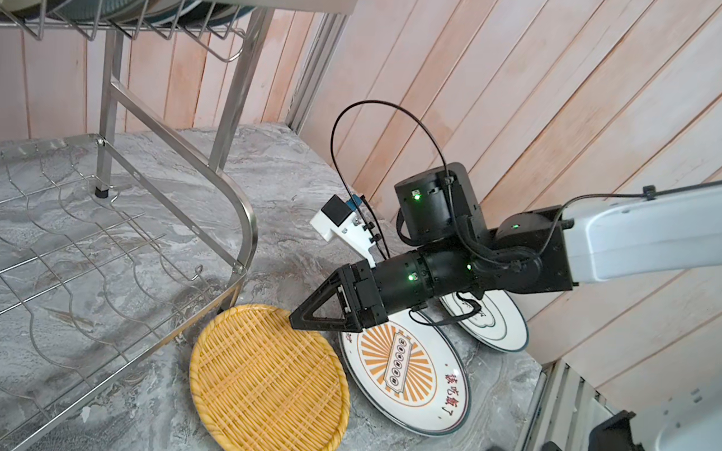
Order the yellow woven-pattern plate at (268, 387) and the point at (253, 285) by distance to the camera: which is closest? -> The yellow woven-pattern plate at (268, 387), I think.
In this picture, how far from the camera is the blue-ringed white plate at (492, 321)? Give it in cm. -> I'd estimate 71.8 centimetres.
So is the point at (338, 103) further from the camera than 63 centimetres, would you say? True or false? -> True.
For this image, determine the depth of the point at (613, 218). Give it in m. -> The camera is 0.352 metres from the point at (613, 218).
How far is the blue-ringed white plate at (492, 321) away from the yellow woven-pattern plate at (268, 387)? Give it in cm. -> Roughly 47.2 centimetres in a straight line.
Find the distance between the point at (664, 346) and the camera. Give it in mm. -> Around 694 millimetres.
